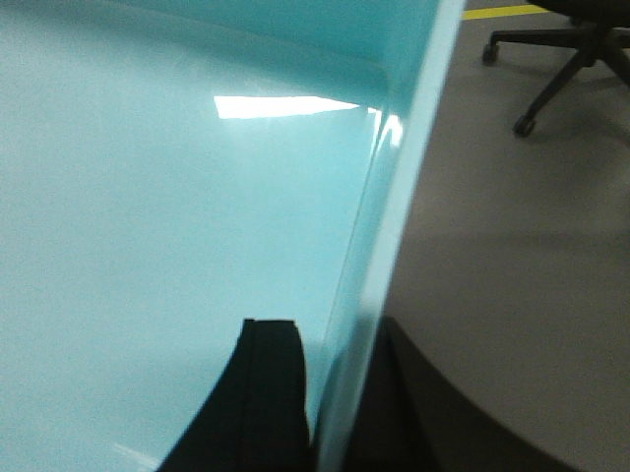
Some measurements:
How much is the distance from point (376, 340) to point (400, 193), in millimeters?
They're about 33 millimeters apart.
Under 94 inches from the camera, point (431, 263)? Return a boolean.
True
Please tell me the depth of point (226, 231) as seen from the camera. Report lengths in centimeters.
It's roughly 19.2 centimeters from the lens.
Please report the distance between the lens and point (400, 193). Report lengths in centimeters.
Somewhere near 10.8 centimeters.
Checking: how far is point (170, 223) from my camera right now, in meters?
Around 0.192 meters.
